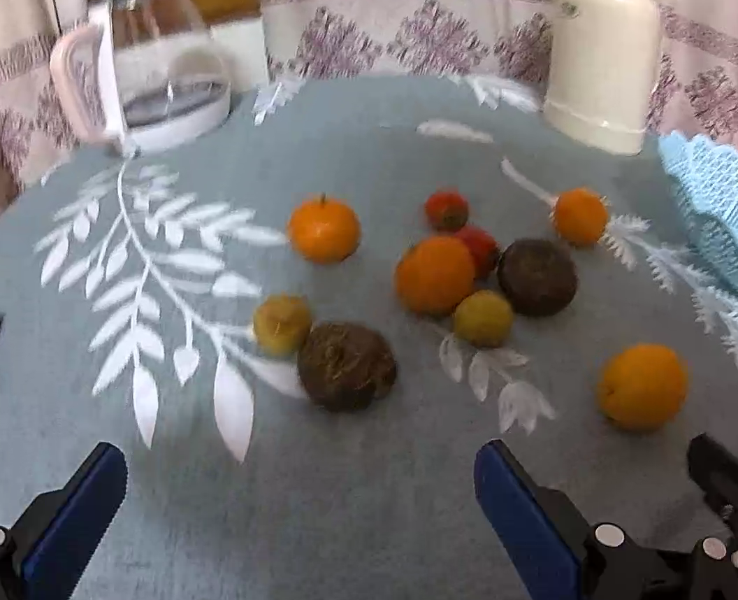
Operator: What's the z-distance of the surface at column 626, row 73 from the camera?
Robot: 33.6 cm
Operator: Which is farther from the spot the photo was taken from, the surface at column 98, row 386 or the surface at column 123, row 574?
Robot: the surface at column 98, row 386
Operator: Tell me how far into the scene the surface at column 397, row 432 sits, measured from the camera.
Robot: 16.8 cm
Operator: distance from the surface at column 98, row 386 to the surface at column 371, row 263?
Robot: 16.3 cm
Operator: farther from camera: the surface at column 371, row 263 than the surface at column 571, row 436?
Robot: yes
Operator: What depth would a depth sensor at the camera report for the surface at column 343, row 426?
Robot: 17.0 cm
